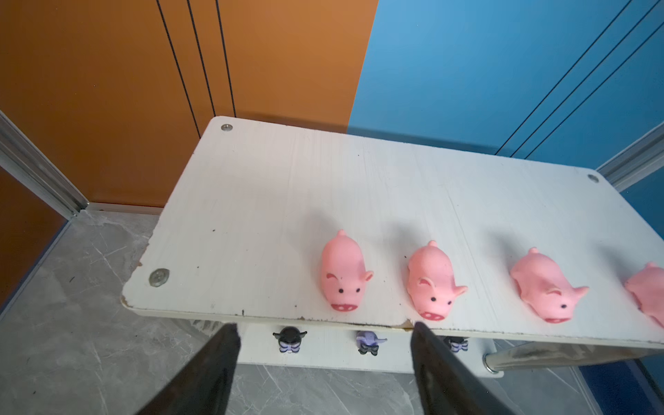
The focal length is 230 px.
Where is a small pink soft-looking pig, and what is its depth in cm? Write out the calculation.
Location: (547, 291)
Edge pixels: (531, 307), (560, 269)
Span in pixels = √((560 − 531)² + (307 − 269)²) = 48 px
Actual span ≈ 3.4 cm
Distance from the camera = focal length × actual span / span in pixels = 230 × 3.4 / 48 = 16.3 cm
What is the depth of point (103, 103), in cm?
39.1
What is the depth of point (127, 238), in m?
0.52
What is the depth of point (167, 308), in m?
0.15
